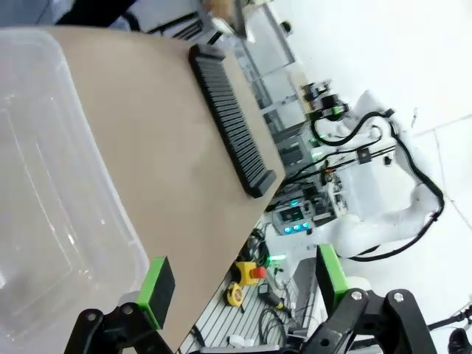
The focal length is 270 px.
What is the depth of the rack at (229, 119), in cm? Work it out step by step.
Actual size: about 48.0 cm
Edge pixels: (200, 45), (264, 193)
Apparent size = sqrt((264 - 200)^2 + (193 - 45)^2) = 161 px
Depth = focal length * actual size / apparent size = 270 * 48.0 / 161 = 80.5 cm
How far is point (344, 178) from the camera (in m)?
2.54
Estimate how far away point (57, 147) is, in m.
0.28
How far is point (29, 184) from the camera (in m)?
0.26
